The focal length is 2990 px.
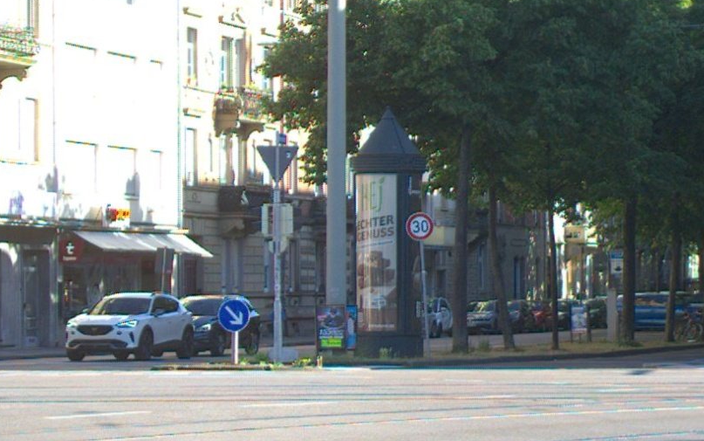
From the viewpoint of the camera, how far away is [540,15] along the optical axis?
2711 inches

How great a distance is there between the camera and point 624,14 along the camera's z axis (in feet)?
229

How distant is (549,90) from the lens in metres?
72.6

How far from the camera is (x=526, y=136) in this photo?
7486cm

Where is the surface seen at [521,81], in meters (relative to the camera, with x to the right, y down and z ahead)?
(3.88, -3.16, 68.64)

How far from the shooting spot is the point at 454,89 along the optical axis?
6784 cm

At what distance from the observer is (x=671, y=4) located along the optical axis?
228 feet

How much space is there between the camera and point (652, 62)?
69.2 meters

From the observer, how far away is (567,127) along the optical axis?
7252 cm

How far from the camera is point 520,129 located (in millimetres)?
73530

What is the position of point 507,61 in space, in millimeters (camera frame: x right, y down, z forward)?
(3667, -3716, 70613)
